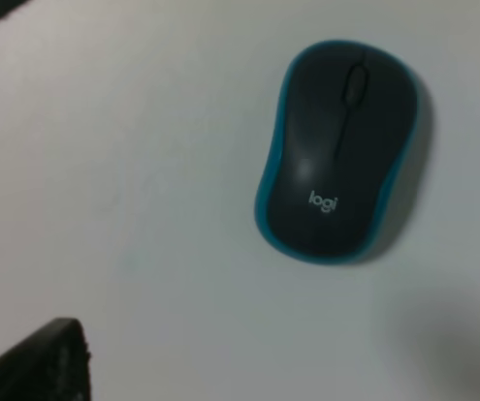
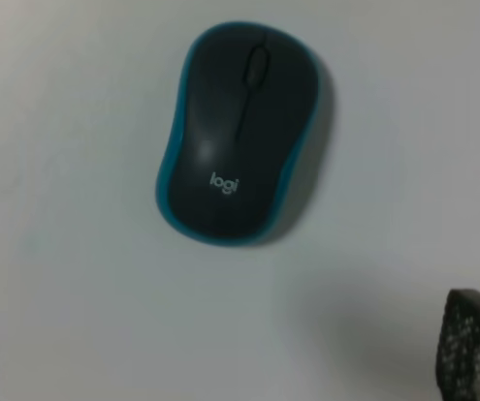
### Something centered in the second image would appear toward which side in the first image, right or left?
Right.

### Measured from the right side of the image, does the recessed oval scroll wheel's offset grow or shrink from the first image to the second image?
Grow.

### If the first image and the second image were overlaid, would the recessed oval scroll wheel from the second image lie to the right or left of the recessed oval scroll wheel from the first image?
Left.

